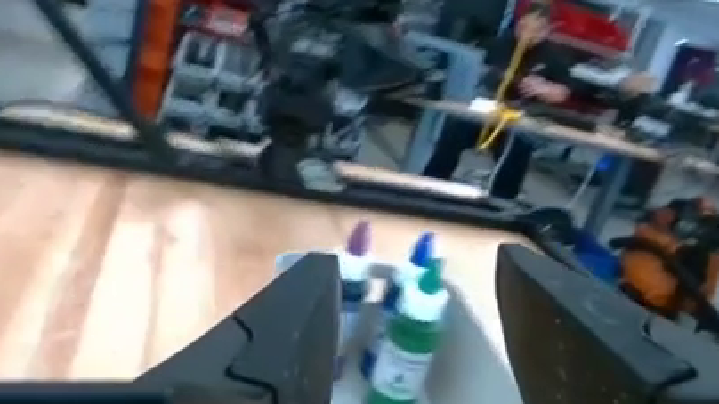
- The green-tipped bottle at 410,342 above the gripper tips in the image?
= no
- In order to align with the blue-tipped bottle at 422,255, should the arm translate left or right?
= right
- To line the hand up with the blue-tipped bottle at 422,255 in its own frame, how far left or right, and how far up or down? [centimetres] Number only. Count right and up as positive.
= 3.0, -14.1
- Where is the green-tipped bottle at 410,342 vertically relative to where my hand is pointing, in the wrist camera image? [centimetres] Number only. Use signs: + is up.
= -18.0
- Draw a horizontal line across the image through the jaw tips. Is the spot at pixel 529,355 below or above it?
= below
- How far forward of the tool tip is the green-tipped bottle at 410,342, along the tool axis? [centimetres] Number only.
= 21.1
